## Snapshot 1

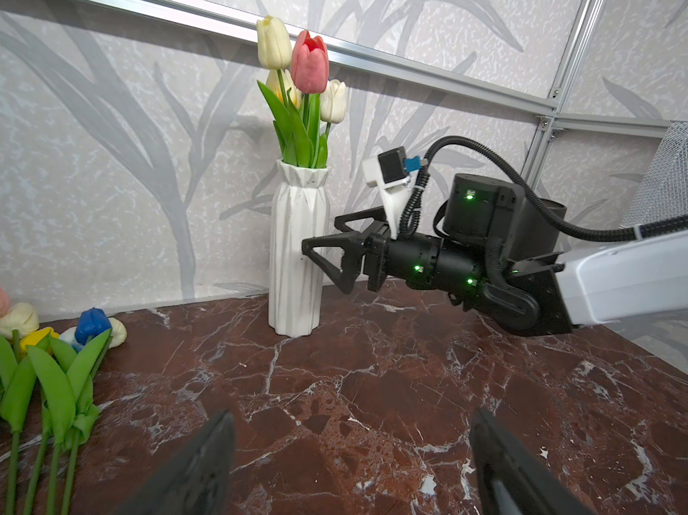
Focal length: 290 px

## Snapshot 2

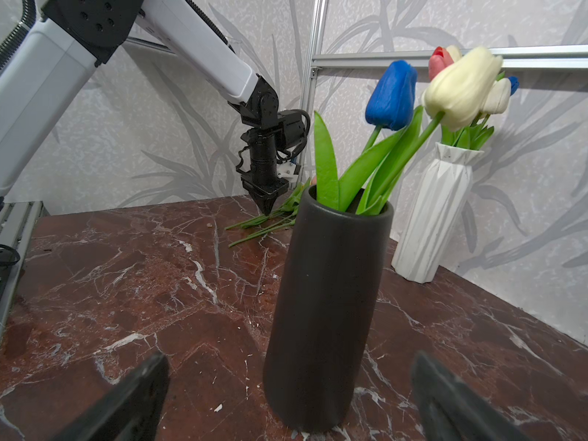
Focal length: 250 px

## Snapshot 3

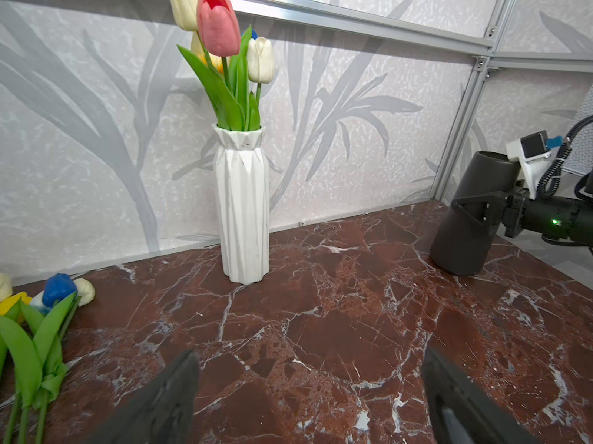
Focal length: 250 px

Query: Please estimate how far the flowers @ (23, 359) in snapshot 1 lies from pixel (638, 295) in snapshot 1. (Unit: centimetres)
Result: 58.6
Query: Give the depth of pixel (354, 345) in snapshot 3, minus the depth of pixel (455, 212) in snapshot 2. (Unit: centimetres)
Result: -8.1
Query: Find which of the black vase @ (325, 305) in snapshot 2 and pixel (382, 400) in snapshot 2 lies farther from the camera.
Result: pixel (382, 400) in snapshot 2
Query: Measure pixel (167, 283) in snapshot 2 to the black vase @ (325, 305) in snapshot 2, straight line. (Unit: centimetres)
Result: 30.2
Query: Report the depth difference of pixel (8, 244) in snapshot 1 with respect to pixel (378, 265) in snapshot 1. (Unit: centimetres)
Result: 8.0
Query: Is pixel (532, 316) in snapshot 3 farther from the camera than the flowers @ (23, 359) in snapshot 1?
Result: yes
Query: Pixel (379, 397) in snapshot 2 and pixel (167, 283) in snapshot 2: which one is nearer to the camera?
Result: pixel (379, 397) in snapshot 2
